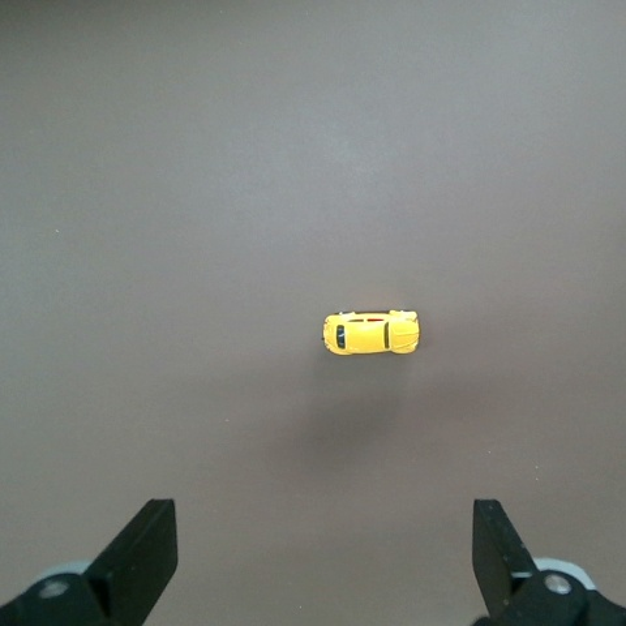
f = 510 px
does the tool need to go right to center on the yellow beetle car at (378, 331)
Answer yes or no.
yes

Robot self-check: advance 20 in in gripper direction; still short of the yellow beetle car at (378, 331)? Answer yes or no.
no

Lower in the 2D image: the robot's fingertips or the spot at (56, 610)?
the spot at (56, 610)

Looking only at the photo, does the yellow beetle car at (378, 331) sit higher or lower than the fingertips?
higher

